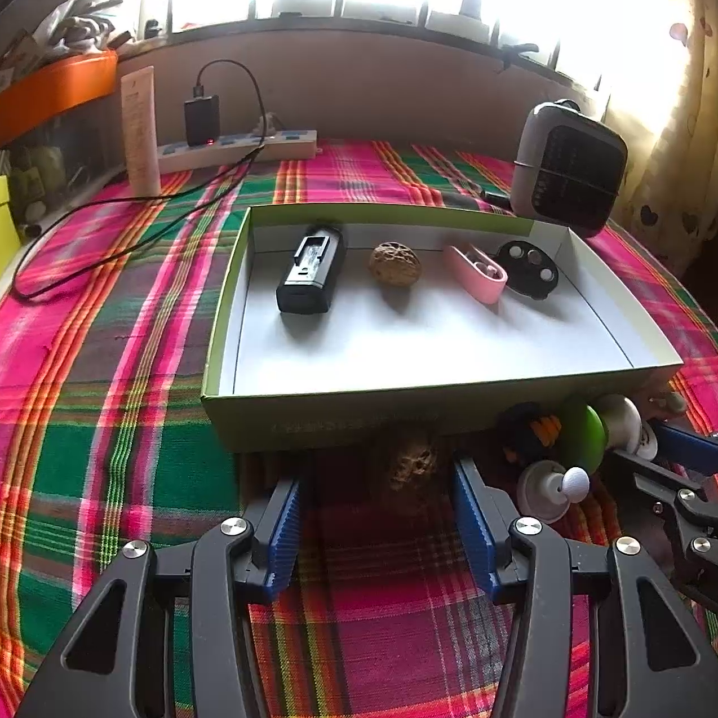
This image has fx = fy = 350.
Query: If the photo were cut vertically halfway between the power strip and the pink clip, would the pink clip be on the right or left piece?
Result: right
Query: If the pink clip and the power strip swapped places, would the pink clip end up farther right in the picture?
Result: no
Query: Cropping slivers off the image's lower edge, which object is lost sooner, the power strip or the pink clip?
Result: the pink clip
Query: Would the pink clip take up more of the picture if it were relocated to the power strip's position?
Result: no
